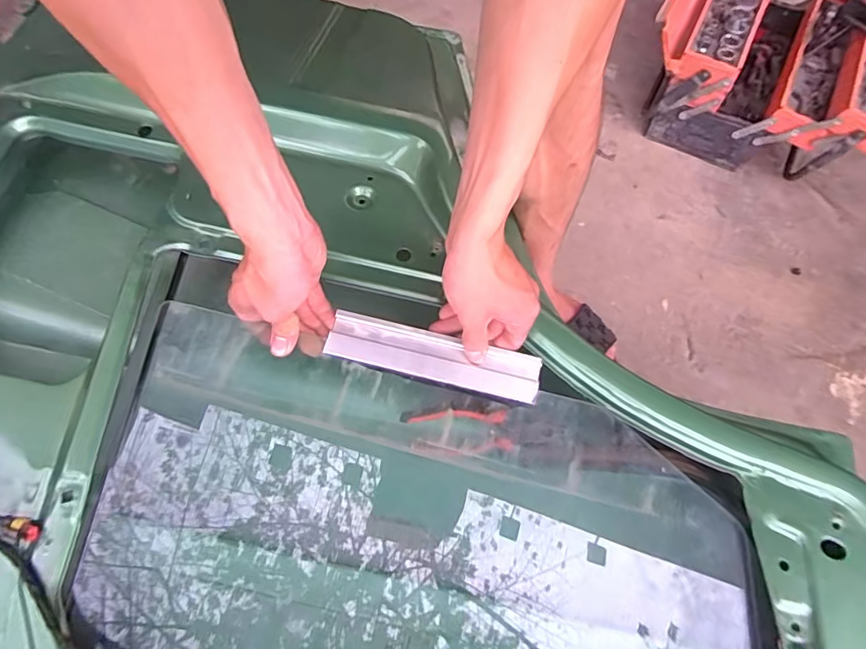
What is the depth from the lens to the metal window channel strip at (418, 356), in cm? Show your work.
Edge pixels: (328, 333), (539, 384)
True size across the line of sight ≈ 20.6 cm
Size in pixels = √((539 - 328)² + (384 - 333)²) = 217 px
Focal length ≈ 510 px
Distance from the camera = focal length × true size / size in pixels = 510 × 20.6 / 217 = 48.4 cm
